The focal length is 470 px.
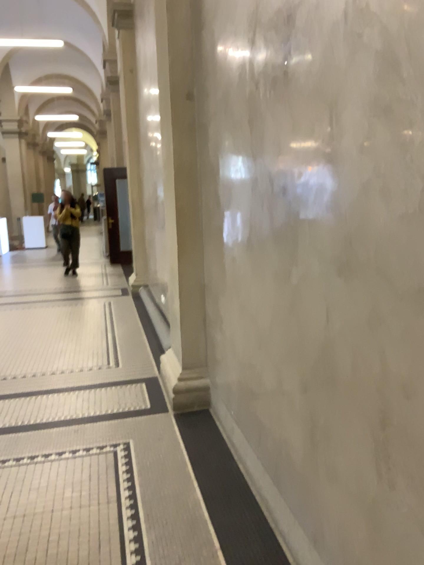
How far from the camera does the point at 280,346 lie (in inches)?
77.0

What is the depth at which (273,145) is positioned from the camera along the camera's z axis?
187cm

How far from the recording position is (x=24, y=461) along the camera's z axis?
2789 mm

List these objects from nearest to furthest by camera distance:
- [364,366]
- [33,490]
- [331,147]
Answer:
1. [364,366]
2. [331,147]
3. [33,490]

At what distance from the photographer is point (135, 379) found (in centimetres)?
399

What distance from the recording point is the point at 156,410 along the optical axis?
11.2 ft

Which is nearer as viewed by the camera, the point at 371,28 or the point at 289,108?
the point at 371,28

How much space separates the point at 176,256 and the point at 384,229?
233 centimetres

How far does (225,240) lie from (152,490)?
54.7 inches

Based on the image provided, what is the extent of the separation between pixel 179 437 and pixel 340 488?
1.67 meters

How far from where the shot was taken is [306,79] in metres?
1.53

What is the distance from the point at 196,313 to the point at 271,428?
1.32 metres

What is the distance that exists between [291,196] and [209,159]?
1.23m

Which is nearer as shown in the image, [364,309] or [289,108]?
[364,309]

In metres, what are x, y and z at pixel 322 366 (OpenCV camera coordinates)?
(0.36, 0.28, 1.58)

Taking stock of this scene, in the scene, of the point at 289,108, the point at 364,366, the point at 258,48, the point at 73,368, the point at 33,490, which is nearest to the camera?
the point at 364,366

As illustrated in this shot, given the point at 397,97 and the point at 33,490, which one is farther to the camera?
the point at 33,490

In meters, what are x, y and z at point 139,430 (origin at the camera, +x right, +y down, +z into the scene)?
(-0.49, 0.99, 3.13)

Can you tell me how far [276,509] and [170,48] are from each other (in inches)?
115

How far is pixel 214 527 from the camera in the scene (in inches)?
86.3

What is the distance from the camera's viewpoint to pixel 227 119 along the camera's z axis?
8.02 feet

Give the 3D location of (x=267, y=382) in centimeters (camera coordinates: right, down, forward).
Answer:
(25, 46, 216)

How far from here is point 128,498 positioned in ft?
7.95
